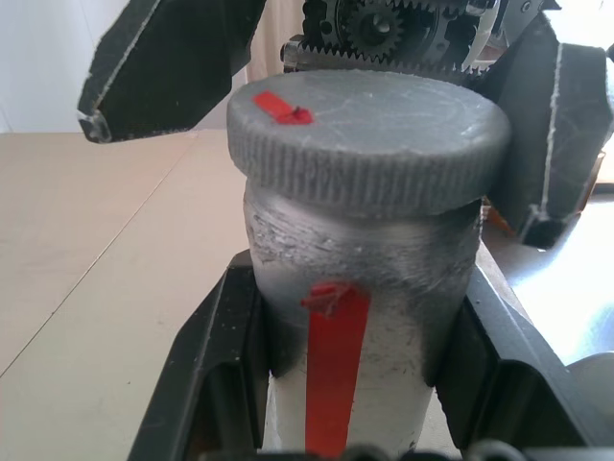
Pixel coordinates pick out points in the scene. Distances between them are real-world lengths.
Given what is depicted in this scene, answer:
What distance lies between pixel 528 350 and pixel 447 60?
0.072 metres

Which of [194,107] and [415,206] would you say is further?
[194,107]

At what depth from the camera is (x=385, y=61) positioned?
100 millimetres

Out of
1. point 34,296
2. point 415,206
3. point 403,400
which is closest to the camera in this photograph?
point 415,206

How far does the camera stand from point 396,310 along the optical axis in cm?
6.1

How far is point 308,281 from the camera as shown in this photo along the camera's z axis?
60 millimetres

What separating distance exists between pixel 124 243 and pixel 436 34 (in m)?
0.384

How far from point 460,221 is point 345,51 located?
6.4cm

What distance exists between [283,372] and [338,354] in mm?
17

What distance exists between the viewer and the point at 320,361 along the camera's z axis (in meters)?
0.068

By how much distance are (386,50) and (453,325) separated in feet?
0.234

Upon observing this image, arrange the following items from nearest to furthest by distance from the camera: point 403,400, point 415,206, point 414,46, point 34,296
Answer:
point 415,206 → point 403,400 → point 414,46 → point 34,296

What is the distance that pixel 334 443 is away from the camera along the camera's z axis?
0.081 meters

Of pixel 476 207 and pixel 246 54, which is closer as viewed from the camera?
pixel 476 207

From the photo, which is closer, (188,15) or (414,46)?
(188,15)

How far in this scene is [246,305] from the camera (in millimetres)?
68

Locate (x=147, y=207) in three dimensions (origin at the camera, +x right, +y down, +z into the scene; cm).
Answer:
(-19.7, -2.9, 46.3)

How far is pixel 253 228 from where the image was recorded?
0.064 metres

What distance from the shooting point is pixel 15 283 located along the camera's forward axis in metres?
0.347

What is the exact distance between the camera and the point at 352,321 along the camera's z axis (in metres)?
0.061

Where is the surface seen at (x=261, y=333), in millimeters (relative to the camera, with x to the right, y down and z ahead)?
(-9, 20, 73)

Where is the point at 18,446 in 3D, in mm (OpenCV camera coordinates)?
(-168, 125, 216)
